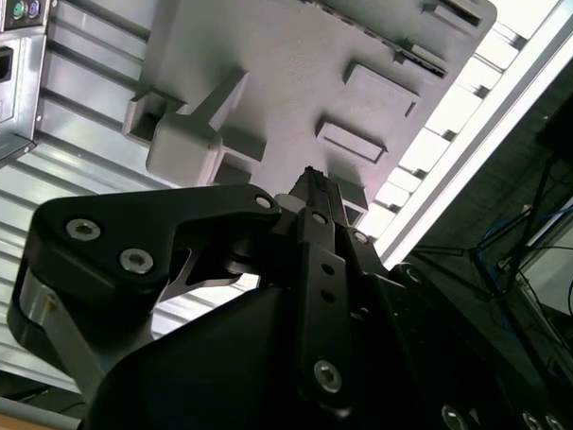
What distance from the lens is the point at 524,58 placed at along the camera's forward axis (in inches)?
10.84

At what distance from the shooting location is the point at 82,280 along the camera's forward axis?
0.070m

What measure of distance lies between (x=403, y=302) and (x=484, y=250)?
1.429m

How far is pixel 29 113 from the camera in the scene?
30.5 centimetres

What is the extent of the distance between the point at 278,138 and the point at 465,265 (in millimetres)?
1257

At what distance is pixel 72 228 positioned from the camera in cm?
7.4

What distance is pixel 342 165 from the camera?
32.1 cm

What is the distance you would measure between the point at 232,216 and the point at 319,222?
0.031 metres

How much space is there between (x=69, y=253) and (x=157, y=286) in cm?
1.7

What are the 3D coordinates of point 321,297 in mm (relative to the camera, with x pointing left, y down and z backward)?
(-8, 18, -83)

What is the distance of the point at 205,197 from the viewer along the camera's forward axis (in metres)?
0.105

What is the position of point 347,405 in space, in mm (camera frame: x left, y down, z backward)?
(-10, 31, -61)

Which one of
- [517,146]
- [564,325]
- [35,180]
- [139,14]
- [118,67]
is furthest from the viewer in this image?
[564,325]

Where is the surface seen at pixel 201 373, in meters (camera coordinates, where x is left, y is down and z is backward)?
(0.014, 0.027, -0.062)

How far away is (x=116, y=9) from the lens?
27.1 centimetres

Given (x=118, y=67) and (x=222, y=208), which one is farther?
(x=118, y=67)

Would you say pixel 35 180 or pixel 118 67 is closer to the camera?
pixel 118 67

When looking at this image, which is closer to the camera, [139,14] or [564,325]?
[139,14]

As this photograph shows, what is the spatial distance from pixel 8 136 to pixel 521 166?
1.339 metres

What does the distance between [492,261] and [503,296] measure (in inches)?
14.63

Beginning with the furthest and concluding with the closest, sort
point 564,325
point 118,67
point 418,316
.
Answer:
point 564,325 > point 118,67 > point 418,316

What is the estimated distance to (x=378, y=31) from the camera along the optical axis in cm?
26.5

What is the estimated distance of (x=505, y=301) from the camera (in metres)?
1.020
